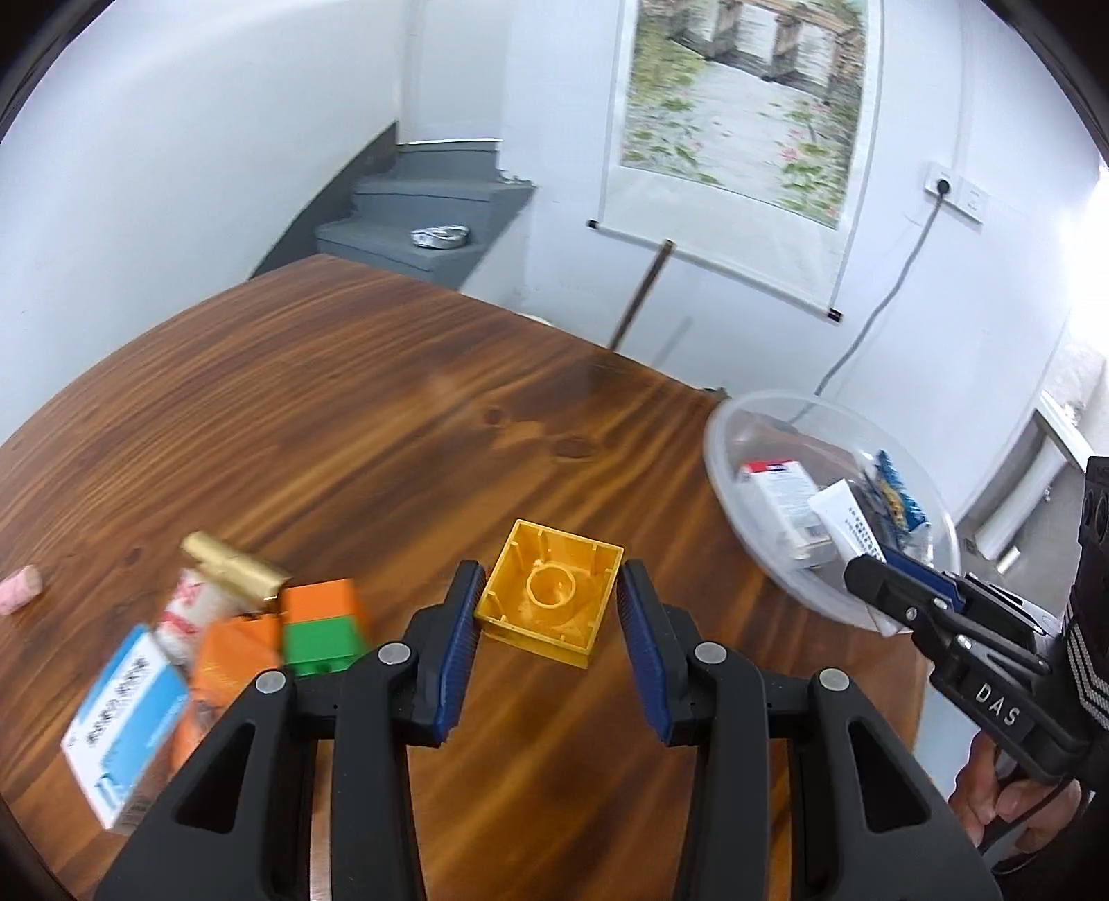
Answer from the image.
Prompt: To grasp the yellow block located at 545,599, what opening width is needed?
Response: 0.031 m

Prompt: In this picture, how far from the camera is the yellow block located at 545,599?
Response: 0.109 m

